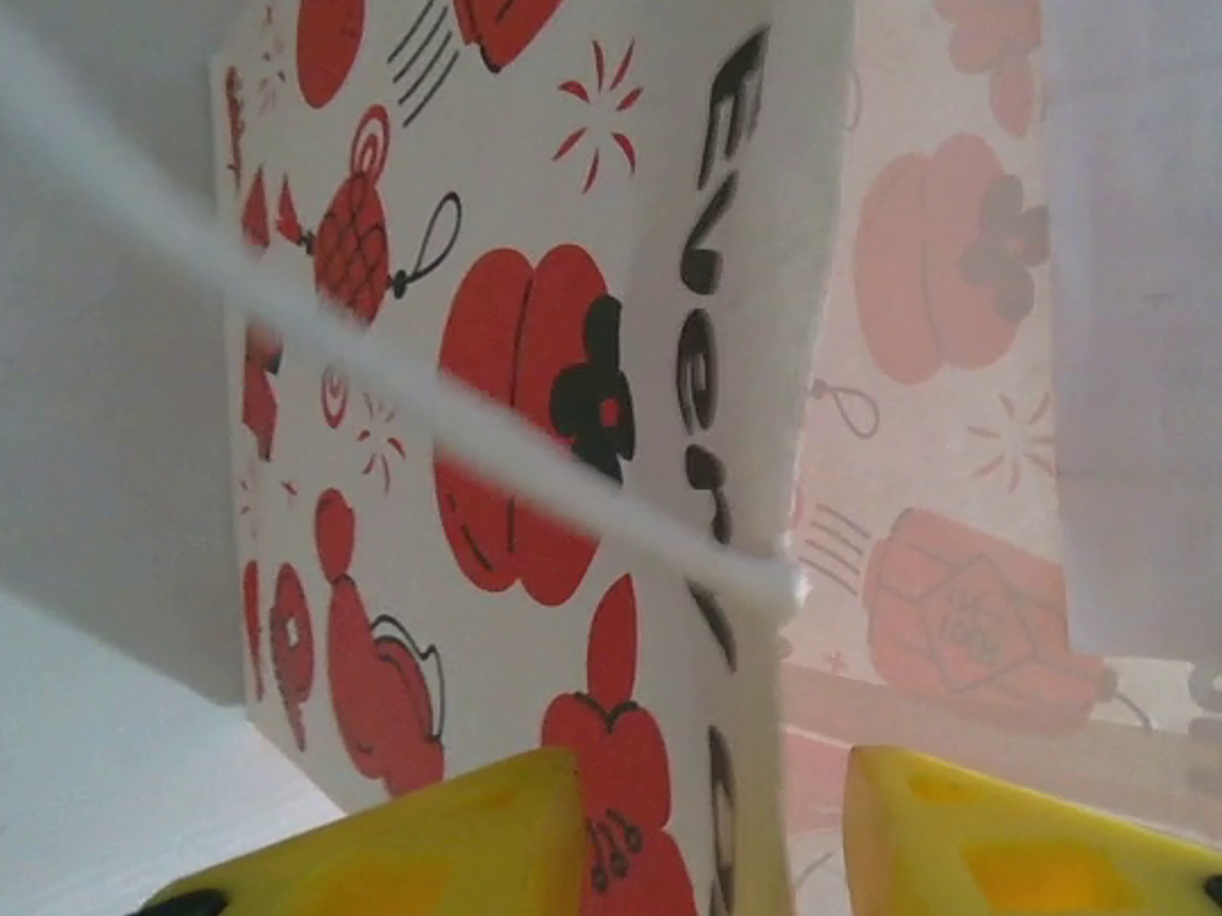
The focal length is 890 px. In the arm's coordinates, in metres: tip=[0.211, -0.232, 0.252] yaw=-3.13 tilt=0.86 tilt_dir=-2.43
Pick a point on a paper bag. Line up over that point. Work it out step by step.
Paper bag: pixel (538, 146)
Going straight down, the gripper lands at: (459, 706)
Error right in the image: about -0.003 m
Error up in the image: about 0.079 m
Image right, in the arm's axes = (cos(yaw), sin(yaw)) = (cos(-3.13), sin(-3.13)) = (-1.000, -0.012)
Image up, in the arm's axes = (-sin(yaw), cos(yaw)) = (0.012, -1.000)
Move = error right * image right + error up * image up = -0.003 * (-1.000, -0.012) + 0.079 * (0.012, -1.000) = (0.004, -0.079) m
Target = tip + move = (0.211, -0.232) + (0.004, -0.079) = (0.215, -0.311) m
Length of the move = sqrt(0.004^2 + (-0.079)^2) = 0.079 m
Already lined up (within 0.02 m)? 0.079 >= 0.02, so no
